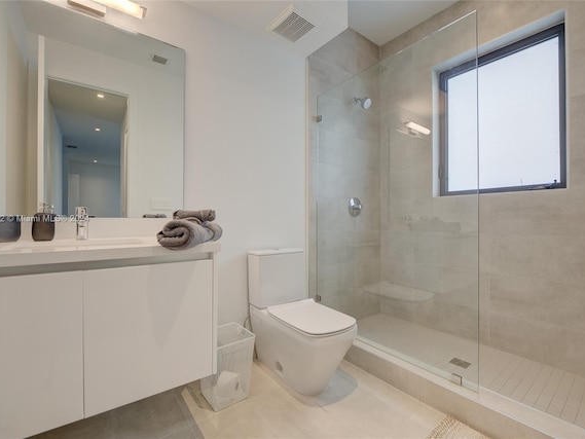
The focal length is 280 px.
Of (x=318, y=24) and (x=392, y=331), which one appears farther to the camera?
(x=392, y=331)

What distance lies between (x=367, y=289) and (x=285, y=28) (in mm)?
1995

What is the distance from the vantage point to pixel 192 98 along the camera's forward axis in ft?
5.31

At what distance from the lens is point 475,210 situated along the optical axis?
1669 millimetres

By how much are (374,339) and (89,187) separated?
1.94 m

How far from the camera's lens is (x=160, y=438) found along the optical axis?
120 centimetres

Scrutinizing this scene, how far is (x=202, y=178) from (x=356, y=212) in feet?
4.17

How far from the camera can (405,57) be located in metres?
2.03

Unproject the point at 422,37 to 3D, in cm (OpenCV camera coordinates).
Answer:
(110, -155, 239)

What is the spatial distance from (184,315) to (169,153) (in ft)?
3.04

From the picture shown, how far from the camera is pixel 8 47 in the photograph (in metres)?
1.14

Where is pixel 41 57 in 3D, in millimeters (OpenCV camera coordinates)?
(-1132, -732, 1222)

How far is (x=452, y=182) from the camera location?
6.59ft

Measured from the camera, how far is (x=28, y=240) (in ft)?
3.83

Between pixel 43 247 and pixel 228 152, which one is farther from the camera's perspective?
pixel 228 152

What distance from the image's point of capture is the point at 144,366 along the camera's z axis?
0.94m

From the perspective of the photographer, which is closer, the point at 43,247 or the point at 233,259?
the point at 43,247

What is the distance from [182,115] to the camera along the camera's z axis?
1.57 metres

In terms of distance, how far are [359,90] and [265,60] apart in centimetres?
78

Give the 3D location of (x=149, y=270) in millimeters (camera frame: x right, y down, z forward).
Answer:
(-496, 178, 947)

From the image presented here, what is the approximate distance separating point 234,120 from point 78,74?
2.65 ft

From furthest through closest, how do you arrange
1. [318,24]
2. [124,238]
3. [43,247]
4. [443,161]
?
1. [443,161]
2. [318,24]
3. [124,238]
4. [43,247]

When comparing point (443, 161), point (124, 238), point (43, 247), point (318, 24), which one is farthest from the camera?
point (443, 161)
